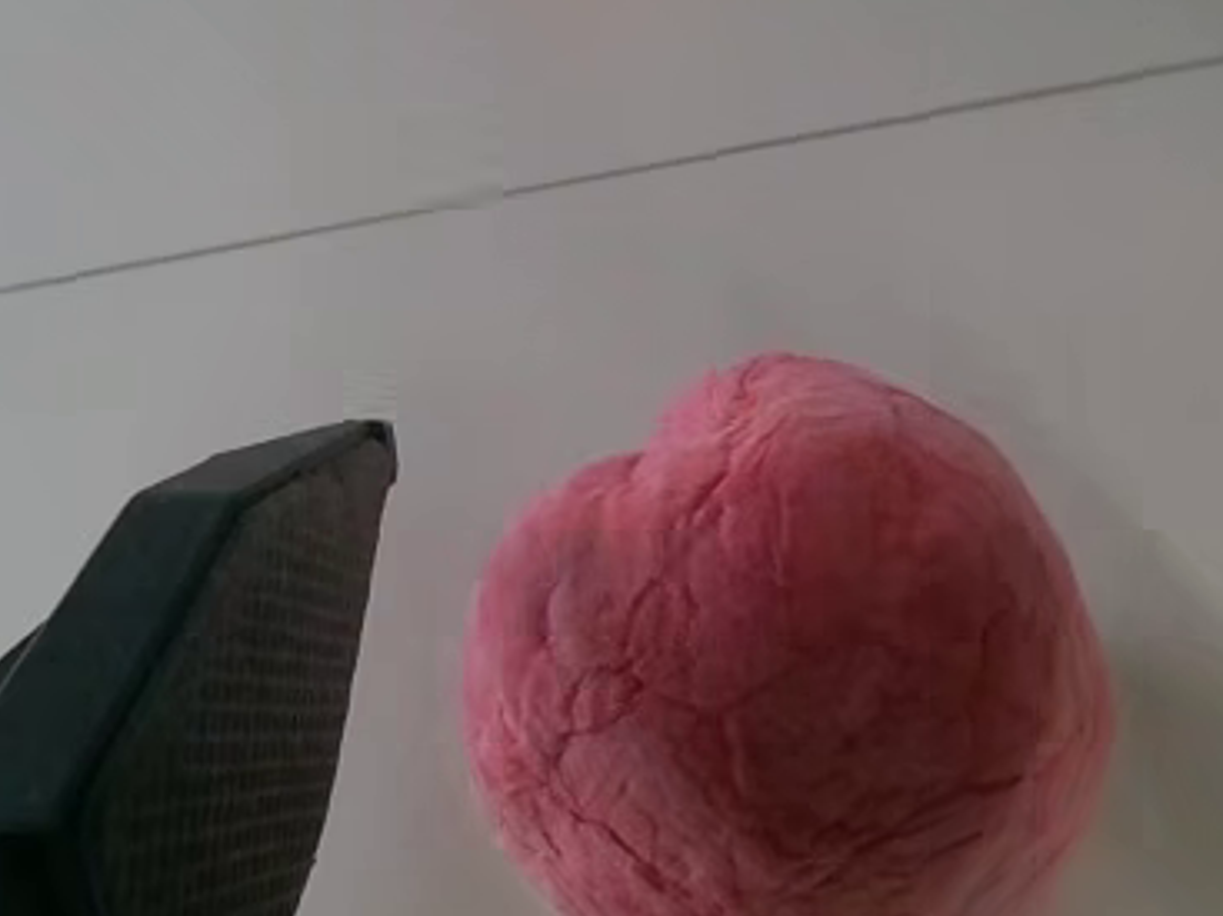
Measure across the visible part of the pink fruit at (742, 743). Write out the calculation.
Physical size ≈ 5.8 cm
Opposite edges: (542, 888), (1047, 524)
Size in the image = √((1047 - 542)² + (888 - 524)²) = 623 px
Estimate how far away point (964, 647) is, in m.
0.11
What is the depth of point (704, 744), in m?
0.11
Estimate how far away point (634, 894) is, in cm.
11.5
